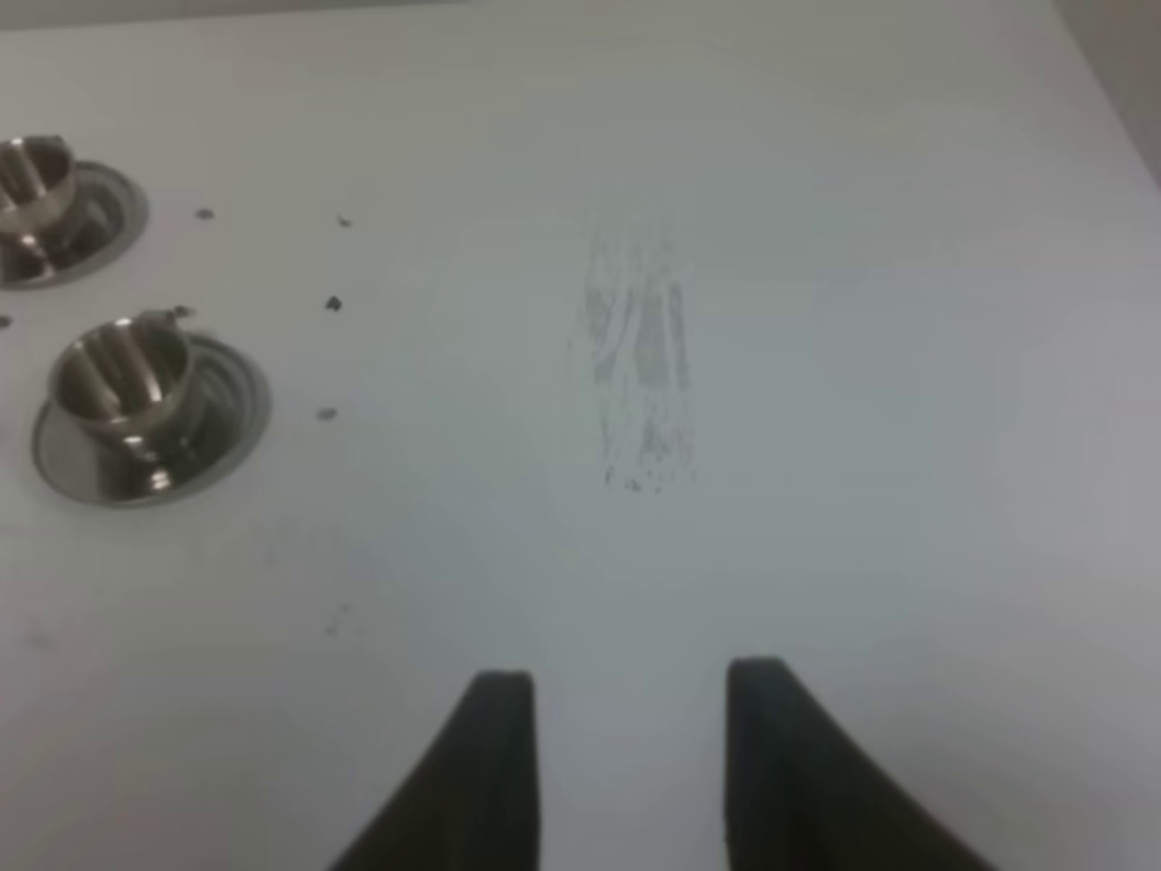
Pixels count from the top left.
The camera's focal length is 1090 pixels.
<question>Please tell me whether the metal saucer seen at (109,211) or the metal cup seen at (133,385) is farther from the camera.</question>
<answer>It's the metal saucer.</answer>
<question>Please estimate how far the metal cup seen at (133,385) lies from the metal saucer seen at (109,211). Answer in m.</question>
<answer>About 0.155m, straight-line.</answer>
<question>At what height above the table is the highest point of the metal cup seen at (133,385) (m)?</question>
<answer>Its top is 0.044m up.</answer>
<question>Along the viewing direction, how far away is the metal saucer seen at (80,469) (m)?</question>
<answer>0.462m or so.</answer>
